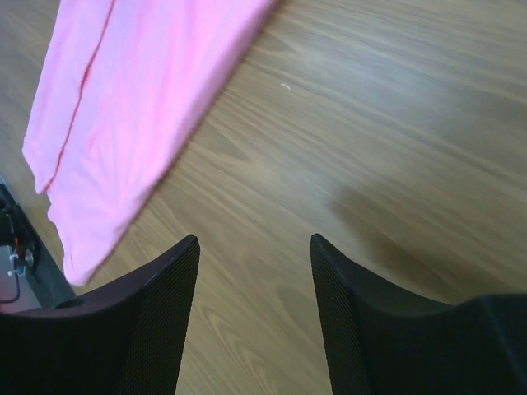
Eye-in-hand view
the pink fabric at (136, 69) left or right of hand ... left
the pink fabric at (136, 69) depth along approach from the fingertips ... 0.184 meters
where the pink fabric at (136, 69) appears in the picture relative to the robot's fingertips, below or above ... above
